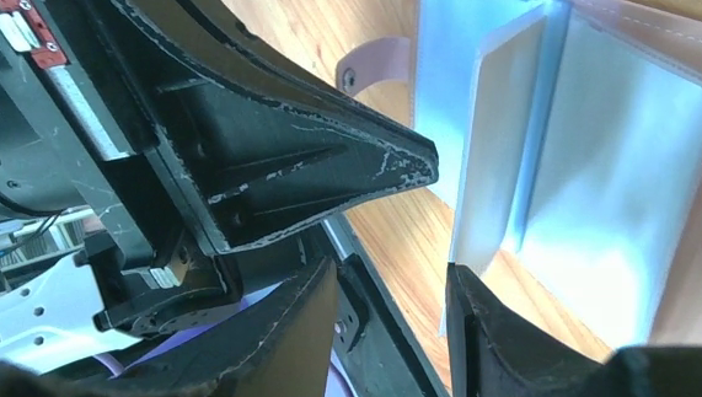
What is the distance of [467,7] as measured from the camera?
0.19m

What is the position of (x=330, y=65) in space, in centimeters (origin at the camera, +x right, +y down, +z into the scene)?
(-1.1, -8.0, 32.1)

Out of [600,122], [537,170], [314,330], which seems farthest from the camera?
[537,170]

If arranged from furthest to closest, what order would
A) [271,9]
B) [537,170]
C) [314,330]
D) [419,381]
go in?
[271,9] > [419,381] > [537,170] > [314,330]

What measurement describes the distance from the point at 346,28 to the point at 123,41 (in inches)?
6.22

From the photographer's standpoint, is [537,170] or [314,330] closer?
[314,330]

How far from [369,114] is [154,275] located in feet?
0.29

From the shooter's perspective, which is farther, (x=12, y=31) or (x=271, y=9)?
(x=271, y=9)

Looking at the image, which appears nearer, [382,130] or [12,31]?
[12,31]

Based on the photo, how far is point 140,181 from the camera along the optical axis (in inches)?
6.78

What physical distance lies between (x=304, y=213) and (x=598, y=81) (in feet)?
0.35

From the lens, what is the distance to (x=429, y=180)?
7.65 inches

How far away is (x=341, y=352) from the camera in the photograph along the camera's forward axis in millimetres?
441

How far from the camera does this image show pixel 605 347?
18.0 centimetres

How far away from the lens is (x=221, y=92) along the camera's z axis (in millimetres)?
169

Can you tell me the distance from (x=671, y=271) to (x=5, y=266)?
67.7 centimetres

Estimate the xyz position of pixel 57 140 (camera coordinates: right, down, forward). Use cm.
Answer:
(-7.9, -1.6, 15.3)

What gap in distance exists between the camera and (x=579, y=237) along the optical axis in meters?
0.16

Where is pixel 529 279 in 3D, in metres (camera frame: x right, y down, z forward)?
(0.073, 0.033, 0.209)

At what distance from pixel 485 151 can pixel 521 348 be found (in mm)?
85

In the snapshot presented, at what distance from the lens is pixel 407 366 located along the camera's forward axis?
34.5 cm

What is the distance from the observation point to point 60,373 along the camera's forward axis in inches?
14.56

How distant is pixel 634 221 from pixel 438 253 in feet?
0.43
